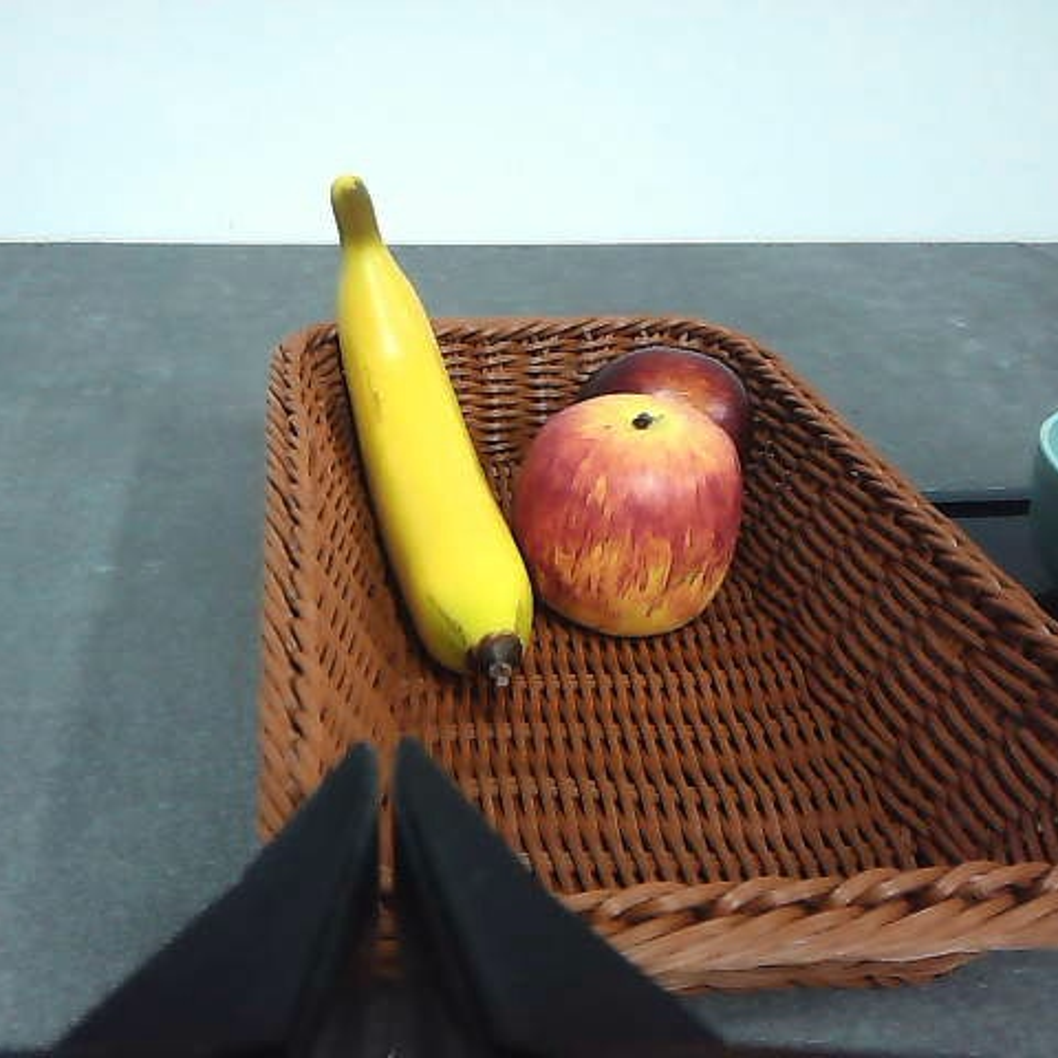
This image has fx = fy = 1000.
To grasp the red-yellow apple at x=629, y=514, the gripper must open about 7 cm.
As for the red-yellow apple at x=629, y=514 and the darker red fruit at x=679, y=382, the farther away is the darker red fruit.
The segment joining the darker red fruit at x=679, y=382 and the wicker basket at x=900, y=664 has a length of 12 cm.
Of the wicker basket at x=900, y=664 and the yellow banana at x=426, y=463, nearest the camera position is the wicker basket.
